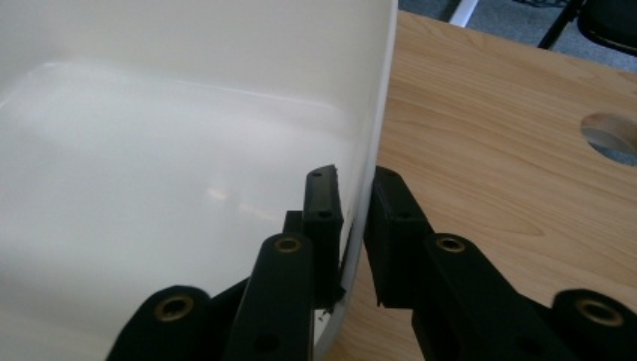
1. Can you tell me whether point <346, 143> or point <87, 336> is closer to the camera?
point <87, 336>
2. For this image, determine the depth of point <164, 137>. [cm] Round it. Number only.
22
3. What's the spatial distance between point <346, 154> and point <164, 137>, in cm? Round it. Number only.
12
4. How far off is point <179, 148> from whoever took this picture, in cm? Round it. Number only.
21
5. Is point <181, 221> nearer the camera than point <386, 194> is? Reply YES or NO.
NO
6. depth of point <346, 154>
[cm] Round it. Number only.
21
